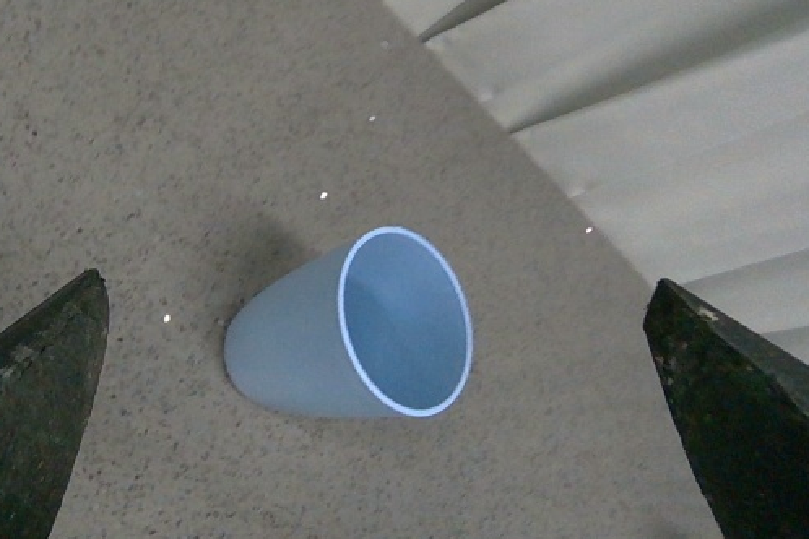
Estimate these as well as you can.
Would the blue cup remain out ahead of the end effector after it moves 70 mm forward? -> yes
